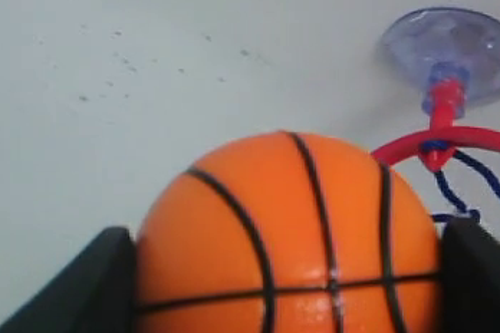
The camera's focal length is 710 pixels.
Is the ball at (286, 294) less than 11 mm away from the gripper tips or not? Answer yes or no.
no

